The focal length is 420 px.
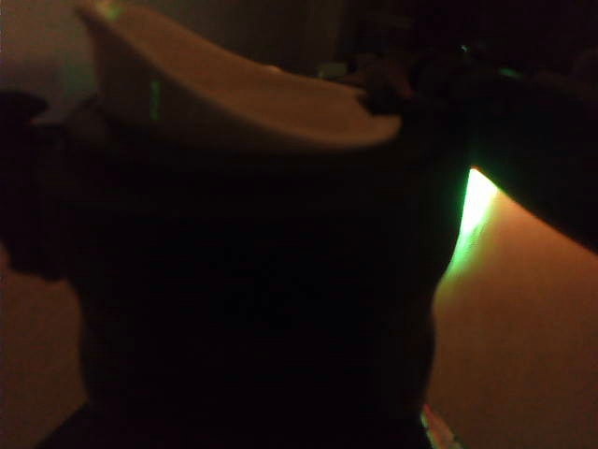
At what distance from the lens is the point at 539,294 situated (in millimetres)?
670

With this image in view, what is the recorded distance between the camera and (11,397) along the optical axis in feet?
1.18

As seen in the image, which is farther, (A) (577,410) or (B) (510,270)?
(B) (510,270)

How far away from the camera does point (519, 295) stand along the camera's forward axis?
65.6cm

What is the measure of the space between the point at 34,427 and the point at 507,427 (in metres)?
0.42

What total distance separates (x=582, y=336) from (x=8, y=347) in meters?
0.69

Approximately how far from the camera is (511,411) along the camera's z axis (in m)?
0.44

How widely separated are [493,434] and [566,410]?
0.11 meters

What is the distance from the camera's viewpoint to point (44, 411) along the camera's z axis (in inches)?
13.95

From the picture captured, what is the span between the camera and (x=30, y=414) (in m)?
0.35

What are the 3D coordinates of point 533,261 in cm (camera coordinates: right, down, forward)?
(41.4, 6.9, 77.4)

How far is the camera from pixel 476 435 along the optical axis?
403 millimetres

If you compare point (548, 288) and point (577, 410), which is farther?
point (548, 288)

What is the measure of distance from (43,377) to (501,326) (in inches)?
21.00

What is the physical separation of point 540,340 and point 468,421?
0.21 m

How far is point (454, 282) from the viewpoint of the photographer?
2.156 feet

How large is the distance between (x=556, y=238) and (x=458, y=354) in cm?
52.9

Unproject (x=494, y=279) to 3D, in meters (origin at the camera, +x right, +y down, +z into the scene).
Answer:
(0.308, 0.091, 0.691)

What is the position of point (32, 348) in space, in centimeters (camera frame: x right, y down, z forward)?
(-26.2, 12.1, 41.1)

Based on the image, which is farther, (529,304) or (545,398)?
(529,304)

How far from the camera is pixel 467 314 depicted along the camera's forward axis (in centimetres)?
58.6
